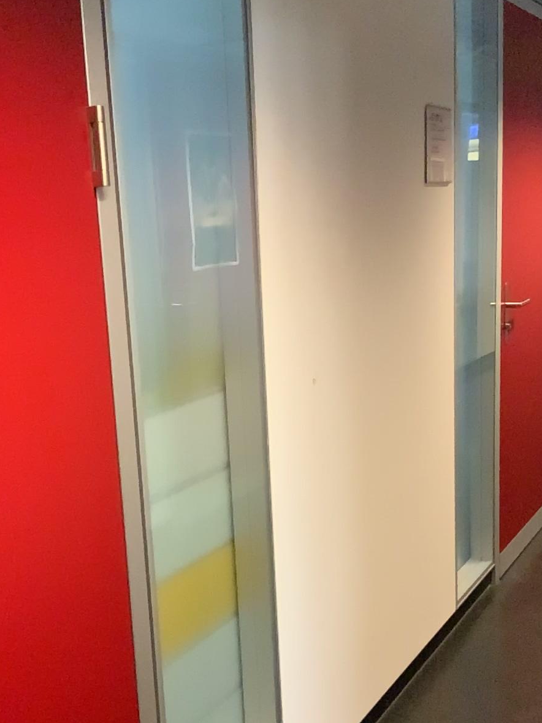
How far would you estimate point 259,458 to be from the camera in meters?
2.15

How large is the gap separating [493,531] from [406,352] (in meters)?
1.18

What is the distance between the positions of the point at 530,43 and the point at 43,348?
2.97 meters

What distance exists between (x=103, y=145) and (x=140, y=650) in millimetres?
870

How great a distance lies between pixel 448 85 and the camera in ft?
9.95

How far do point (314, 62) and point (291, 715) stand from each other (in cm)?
150

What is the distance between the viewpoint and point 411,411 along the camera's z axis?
2.90 m

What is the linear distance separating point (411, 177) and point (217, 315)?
1.00m

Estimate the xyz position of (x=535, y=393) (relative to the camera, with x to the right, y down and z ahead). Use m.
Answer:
(1.07, 0.13, 4.03)

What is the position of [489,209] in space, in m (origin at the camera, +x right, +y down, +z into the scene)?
(0.76, -0.53, 3.49)

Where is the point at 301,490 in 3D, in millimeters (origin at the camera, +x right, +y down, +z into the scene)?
(69, 296, 2240)

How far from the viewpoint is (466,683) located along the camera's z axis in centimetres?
296

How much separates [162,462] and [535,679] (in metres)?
1.63

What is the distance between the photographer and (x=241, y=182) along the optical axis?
2.02 m

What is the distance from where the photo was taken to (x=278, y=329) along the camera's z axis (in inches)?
84.5

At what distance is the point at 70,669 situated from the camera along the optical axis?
5.06ft

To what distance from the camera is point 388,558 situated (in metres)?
2.77

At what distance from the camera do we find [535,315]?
3959mm
